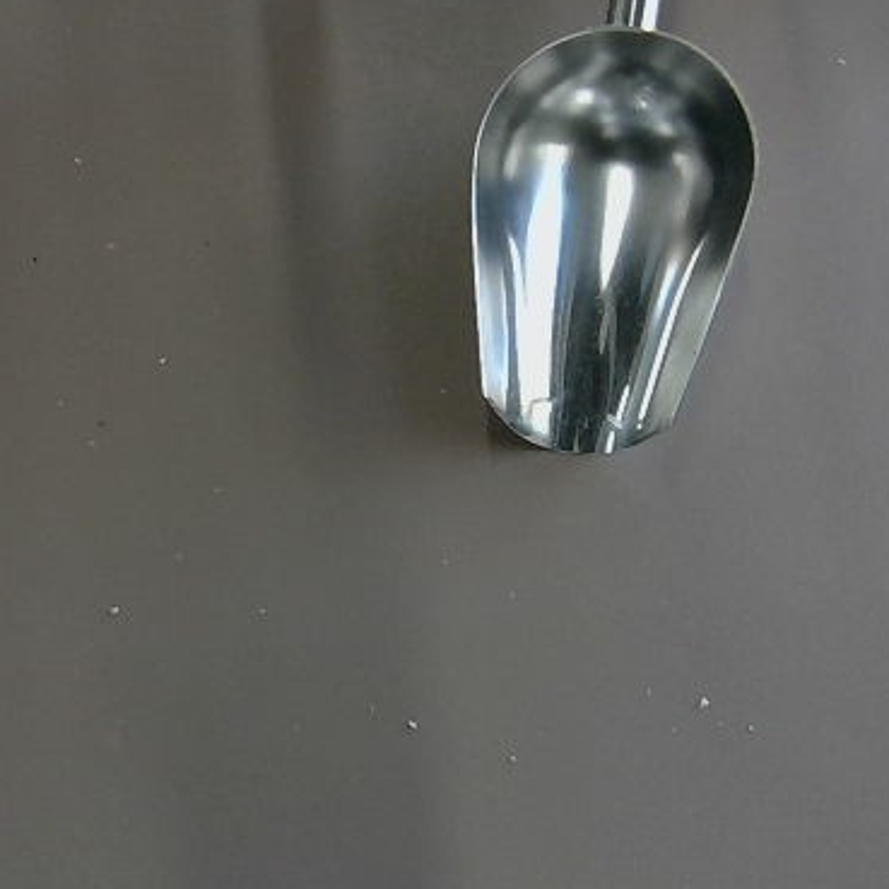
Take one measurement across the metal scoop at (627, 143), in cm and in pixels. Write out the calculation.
Real size: about 9.5 cm
Endpoints: (475, 143), (752, 143)
Size in pixels = 752 - 475 = 277 px
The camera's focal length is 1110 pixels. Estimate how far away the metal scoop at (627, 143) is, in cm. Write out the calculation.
Depth = focal length * real size / size in pixels = 1110 * 9.5 / 277 = 38.1 cm
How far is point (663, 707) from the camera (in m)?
0.393
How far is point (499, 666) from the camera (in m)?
0.400
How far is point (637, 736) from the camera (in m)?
0.392
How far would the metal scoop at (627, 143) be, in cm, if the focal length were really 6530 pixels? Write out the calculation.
Depth = focal length * real size / size in pixels = 6530 * 9.5 / 277 = 224.0 cm
